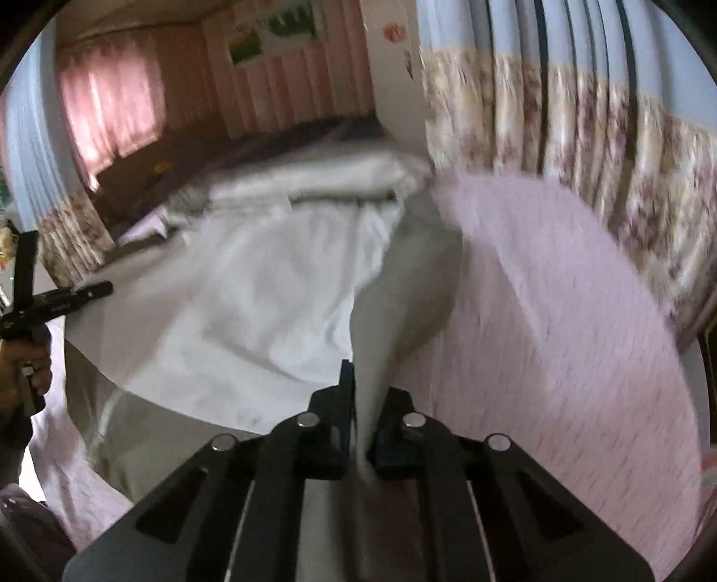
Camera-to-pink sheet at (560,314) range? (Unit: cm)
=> That's 18.2 cm.
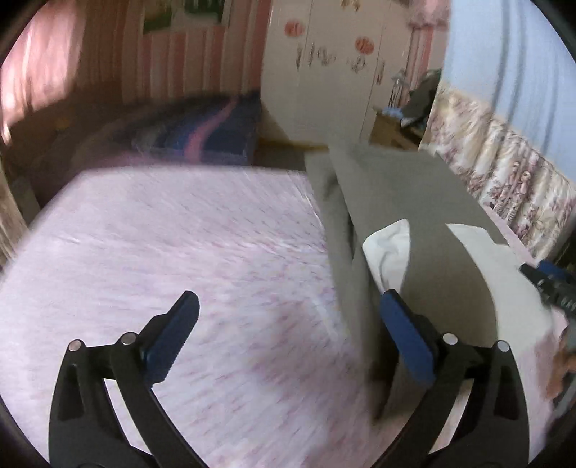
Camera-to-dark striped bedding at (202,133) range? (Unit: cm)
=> That's 109.6 cm.
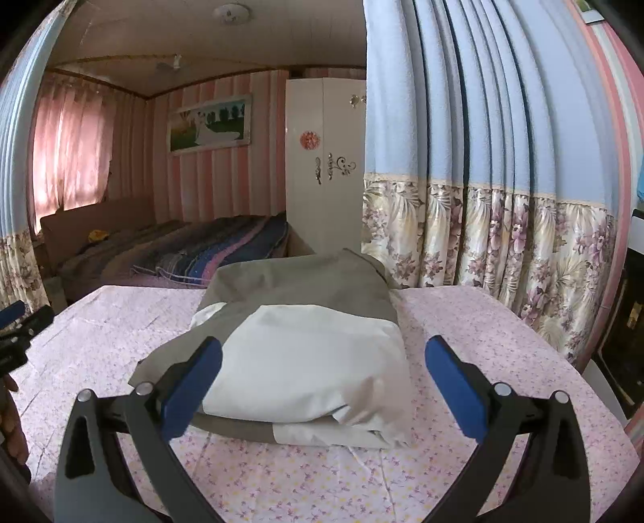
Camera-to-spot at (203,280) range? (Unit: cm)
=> That's 131.3 cm.
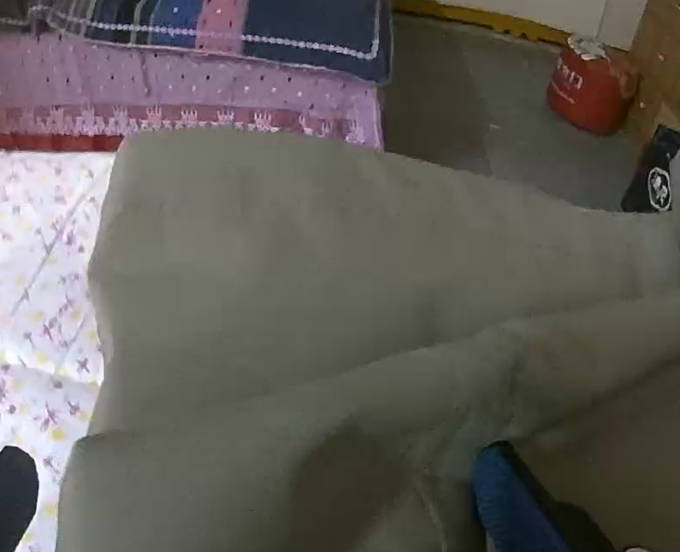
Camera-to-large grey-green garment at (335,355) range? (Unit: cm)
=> That's 11.3 cm.
